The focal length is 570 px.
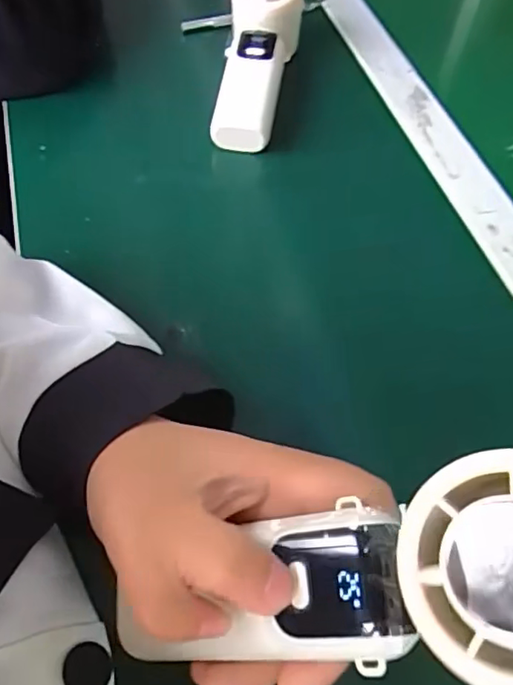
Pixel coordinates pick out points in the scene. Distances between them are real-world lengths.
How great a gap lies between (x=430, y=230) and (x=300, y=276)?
0.434 feet

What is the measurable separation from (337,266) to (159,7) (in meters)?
0.400

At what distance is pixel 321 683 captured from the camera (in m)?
0.178

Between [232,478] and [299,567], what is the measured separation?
36mm

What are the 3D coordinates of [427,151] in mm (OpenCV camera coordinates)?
(129, -144, 441)

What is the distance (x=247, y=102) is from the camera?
16.64 inches

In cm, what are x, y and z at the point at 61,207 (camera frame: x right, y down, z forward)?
(-18.6, -12.8, 53.5)

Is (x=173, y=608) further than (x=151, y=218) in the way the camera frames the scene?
No

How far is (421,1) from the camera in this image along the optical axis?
29.33 inches

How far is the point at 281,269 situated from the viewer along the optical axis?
58.7 centimetres

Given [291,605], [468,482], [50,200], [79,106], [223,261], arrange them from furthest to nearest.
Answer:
1. [223,261]
2. [50,200]
3. [79,106]
4. [291,605]
5. [468,482]

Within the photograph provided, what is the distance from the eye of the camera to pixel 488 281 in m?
0.546

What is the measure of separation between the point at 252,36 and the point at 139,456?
0.378 metres

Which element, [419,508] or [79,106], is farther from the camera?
[79,106]

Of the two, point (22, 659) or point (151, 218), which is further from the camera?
point (151, 218)

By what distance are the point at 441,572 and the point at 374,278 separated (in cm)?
45.1

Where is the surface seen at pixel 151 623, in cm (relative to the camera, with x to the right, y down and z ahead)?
(-3.0, 8.1, 16.0)

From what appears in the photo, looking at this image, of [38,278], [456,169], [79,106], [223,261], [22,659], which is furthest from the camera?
[223,261]

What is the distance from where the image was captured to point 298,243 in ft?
1.850

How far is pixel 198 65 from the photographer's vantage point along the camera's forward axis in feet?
1.819

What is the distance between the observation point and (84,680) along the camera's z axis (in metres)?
0.209

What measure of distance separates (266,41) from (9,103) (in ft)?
0.700

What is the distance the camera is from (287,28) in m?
0.464
